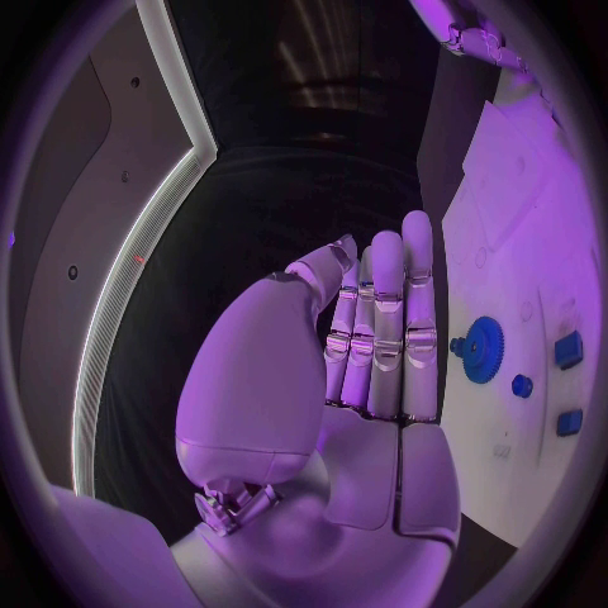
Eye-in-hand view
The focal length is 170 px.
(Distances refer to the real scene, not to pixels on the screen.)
I'm wondering how far the point at (279, 234) is from the point at (322, 160). Roughly is fine. Approx. 454 millimetres.
Give me the direct distance from the point at (229, 157) to the point at (284, 132). Roughly is fine. Approx. 490 millimetres.
Seen from the camera, which is farther off, the point at (229, 157) or the point at (279, 234)? The point at (229, 157).
At what distance from the camera does the point at (237, 179) appear? Roughly is fine. Approx. 955 millimetres.
Calculate the distance from the point at (256, 174) to the point at (264, 207). Roughly is fine. Approx. 281 millimetres.
Can you tell how far the point at (322, 160) is from the camera? Roughly is fine. Approx. 825 millimetres.
Please tell me the depth of the point at (284, 132) as seen from the camera. Roughly is fine. Approx. 913 millimetres.
Looking at this photo, what's the depth of the point at (264, 207)? Roughly is fine. Approx. 808 millimetres.
